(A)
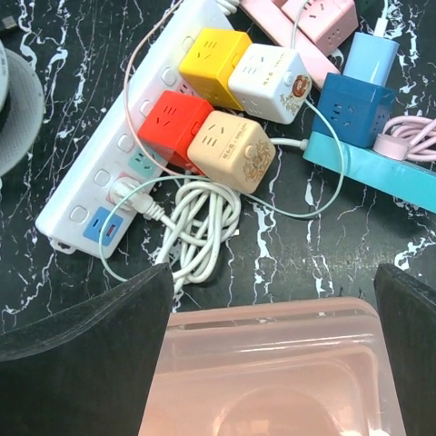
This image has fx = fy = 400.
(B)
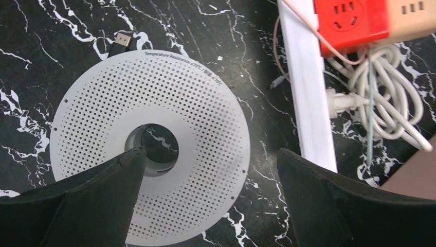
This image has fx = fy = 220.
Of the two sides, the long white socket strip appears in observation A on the left.
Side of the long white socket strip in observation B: right.
